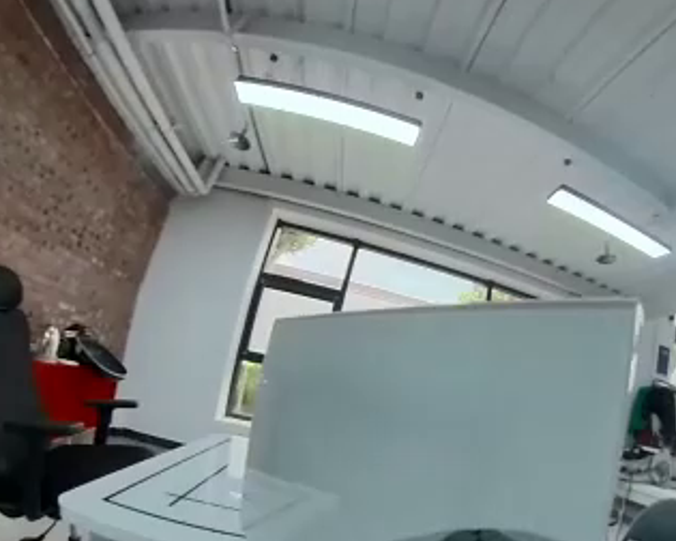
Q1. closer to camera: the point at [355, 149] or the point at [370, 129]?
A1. the point at [370, 129]

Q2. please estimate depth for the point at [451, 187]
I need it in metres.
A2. about 2.98 m

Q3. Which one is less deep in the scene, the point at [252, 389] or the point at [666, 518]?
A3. the point at [666, 518]

